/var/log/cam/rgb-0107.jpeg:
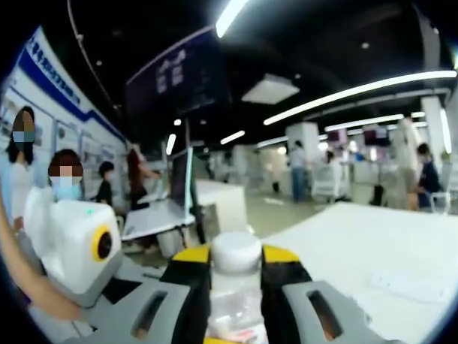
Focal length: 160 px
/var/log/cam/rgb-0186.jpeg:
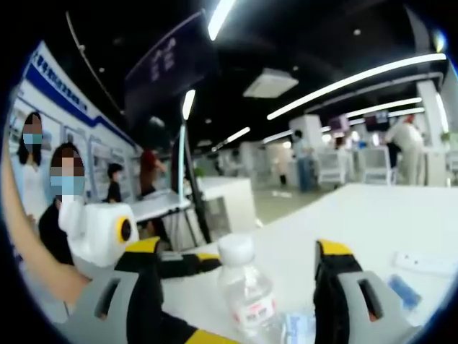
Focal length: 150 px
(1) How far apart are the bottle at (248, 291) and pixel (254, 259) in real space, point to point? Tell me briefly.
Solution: I get 10.1 inches.
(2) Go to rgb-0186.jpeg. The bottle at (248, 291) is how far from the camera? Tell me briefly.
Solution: Estimated at 4.4 inches.
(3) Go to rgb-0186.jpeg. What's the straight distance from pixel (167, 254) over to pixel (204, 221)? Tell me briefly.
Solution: Roughly 19.7 inches in a straight line.
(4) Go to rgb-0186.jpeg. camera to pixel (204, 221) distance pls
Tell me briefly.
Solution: Its depth is about 25.7 inches.
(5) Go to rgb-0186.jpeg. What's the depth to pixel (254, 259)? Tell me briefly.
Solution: Looks like 13.3 inches.
